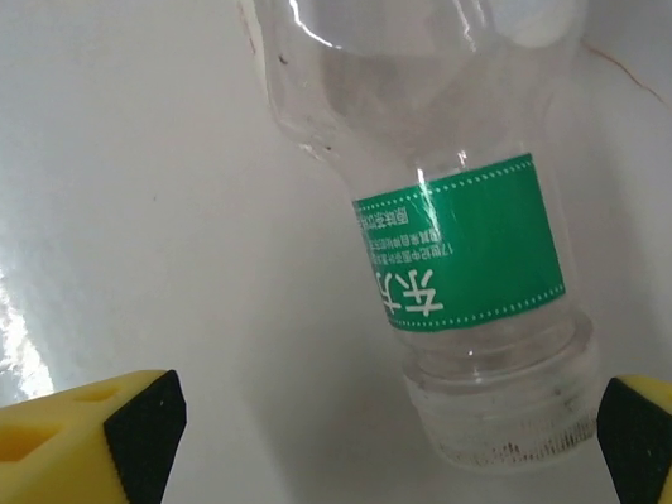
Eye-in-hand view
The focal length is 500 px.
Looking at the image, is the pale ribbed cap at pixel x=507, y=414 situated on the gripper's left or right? right
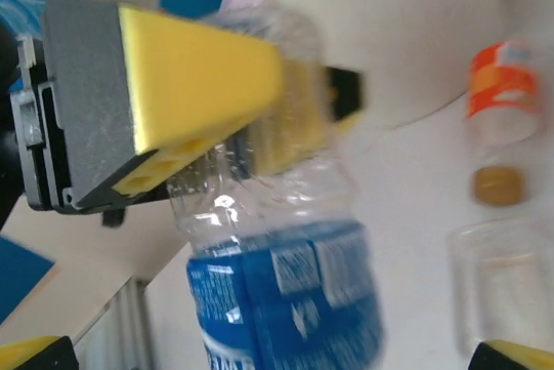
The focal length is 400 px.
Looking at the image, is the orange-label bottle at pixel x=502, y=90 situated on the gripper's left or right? right
